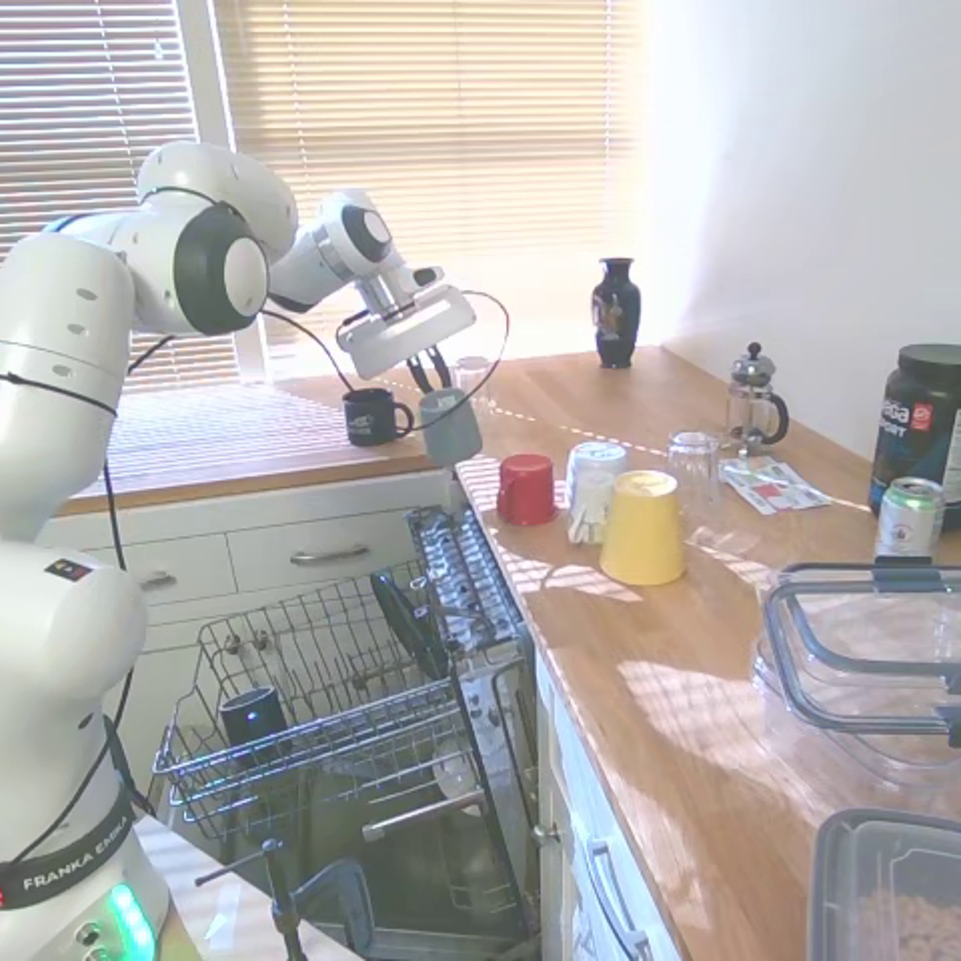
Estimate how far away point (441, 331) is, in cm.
116.3
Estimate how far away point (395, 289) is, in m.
1.127
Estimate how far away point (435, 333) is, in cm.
116.3
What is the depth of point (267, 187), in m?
0.813
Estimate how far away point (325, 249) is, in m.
1.030
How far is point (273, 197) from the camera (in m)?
0.812
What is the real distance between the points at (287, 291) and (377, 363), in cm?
17.7
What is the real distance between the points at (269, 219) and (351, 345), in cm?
35.7
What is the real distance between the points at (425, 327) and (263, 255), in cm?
35.1
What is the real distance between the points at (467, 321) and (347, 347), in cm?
18.4
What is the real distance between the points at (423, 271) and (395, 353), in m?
0.127
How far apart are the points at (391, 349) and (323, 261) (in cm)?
17.8
